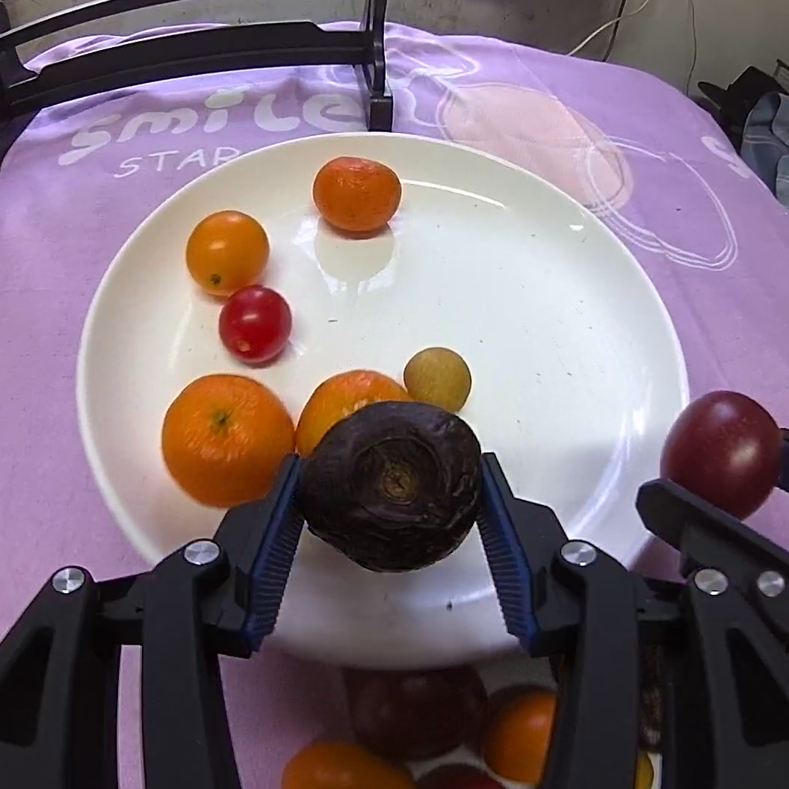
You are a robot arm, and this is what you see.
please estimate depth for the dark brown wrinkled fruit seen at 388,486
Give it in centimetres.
About 10.3 cm.

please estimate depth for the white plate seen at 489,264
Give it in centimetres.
About 23.1 cm.

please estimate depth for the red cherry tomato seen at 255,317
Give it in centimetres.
About 16.8 cm.

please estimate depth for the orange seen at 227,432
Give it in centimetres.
About 12.9 cm.

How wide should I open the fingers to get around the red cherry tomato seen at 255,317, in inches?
About 1.1 in.

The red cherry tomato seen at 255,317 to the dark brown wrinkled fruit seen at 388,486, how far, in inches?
About 3.7 in.

